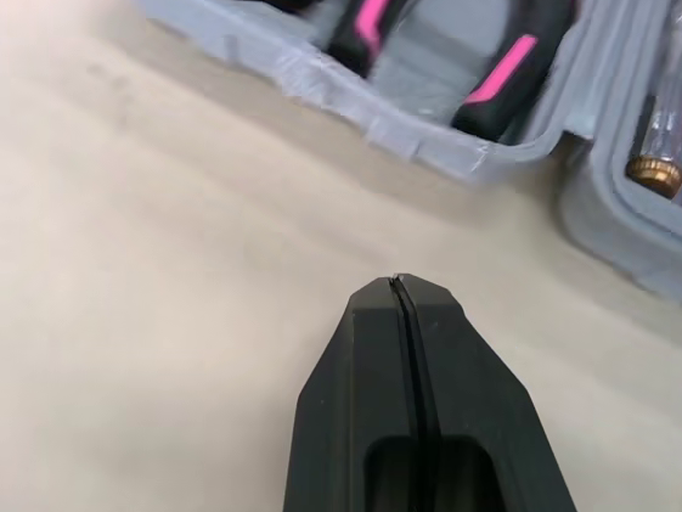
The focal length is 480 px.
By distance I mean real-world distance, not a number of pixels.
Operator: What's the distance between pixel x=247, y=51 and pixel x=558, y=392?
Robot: I get 4.3 in.
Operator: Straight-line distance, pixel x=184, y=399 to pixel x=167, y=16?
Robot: I'd say 3.6 in.
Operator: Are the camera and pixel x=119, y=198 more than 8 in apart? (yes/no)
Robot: no
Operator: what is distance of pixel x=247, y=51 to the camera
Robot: I'd estimate 4.6 in.
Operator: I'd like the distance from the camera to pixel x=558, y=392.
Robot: 4.1 in, roughly.
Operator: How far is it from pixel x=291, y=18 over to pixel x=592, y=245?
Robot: Best guess: 3.6 in.
